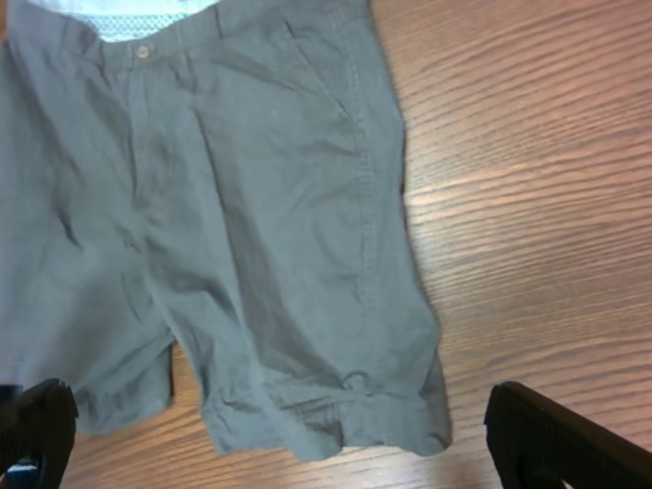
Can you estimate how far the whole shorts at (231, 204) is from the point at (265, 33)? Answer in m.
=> Around 0.189 meters.
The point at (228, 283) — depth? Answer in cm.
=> About 44.2 centimeters from the camera.
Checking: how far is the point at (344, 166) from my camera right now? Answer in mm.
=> The point at (344, 166) sits about 443 millimeters away.
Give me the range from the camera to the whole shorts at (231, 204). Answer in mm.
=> Roughly 470 millimeters.
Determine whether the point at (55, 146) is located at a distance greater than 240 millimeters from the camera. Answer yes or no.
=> Yes
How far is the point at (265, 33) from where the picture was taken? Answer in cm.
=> The point at (265, 33) sits about 47.0 centimeters away.
